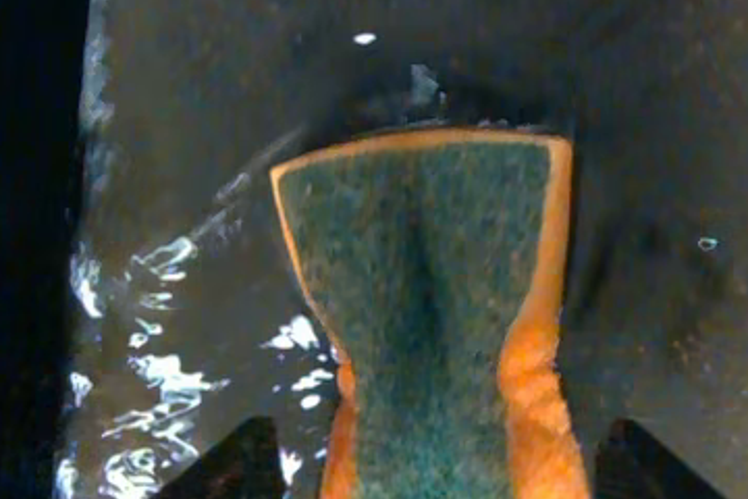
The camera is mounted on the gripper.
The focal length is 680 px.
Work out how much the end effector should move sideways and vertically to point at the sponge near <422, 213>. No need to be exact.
Left 0 centimeters, up 3 centimeters.
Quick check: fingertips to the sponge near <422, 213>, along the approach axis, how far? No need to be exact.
~2 centimeters.
